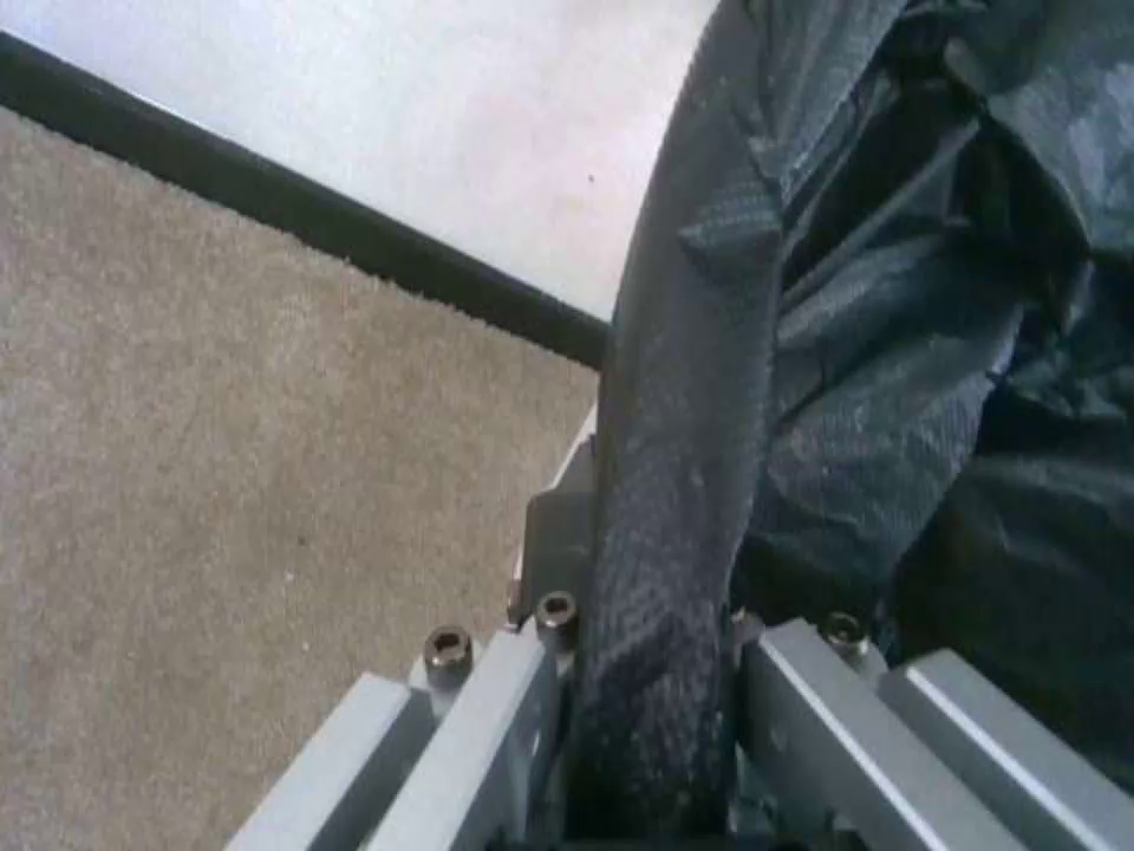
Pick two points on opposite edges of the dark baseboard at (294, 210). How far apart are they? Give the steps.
Real size ≈ 4.4 cm
Edges: (285, 230), (309, 180)
Apparent size = √((309 − 285)² + (230 − 180)²) = 55 px
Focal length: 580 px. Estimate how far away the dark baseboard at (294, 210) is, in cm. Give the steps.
Depth = focal length × real size / apparent size = 580 × 4.4 / 55 = 46.4 cm
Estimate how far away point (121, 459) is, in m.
0.399
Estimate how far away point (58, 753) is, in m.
0.341
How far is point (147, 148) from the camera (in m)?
0.451
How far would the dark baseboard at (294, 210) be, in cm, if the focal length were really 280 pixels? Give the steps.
Depth = focal length × real size / apparent size = 280 × 4.4 / 55 = 22.4 cm
